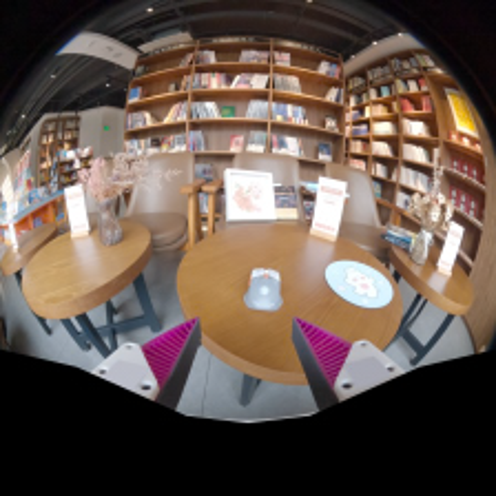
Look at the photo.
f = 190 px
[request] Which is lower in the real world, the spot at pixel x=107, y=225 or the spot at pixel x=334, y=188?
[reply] The spot at pixel x=107, y=225
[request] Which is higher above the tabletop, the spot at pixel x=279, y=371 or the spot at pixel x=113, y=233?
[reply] The spot at pixel x=113, y=233
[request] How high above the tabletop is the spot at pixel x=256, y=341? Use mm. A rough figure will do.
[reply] 0mm
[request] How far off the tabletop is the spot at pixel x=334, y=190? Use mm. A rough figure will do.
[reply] 178mm
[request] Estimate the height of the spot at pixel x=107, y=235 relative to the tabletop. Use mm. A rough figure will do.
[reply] 39mm
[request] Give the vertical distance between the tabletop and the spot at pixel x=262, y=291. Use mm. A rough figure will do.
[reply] 35mm
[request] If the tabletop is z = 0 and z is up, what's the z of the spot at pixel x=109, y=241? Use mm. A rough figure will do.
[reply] 19mm
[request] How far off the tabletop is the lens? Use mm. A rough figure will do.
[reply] 261mm
